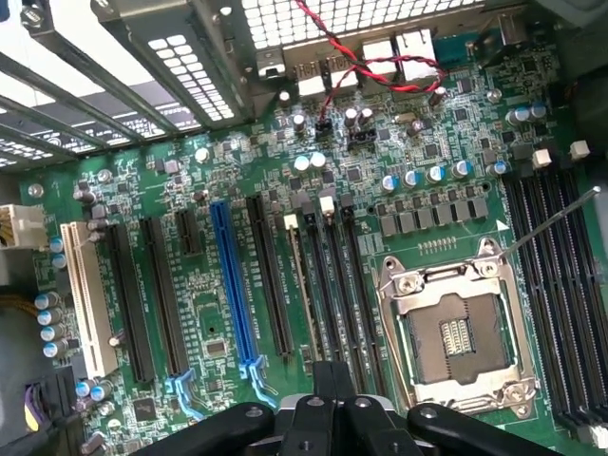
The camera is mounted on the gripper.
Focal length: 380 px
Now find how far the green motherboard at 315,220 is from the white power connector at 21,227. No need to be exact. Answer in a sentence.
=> distance from the white power connector at 21,227 to the green motherboard at 315,220 is roughly 157 millimeters
